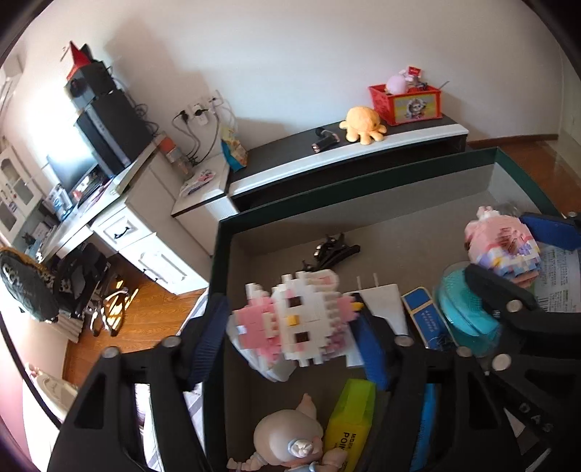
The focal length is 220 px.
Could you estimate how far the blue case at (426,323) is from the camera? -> 0.11 meters.
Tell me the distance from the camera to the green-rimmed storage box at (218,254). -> 0.16 meters.
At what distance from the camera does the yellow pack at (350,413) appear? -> 0.09 meters.
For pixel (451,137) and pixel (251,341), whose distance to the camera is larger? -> Pixel (451,137).
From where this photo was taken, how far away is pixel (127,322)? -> 1.20 meters.
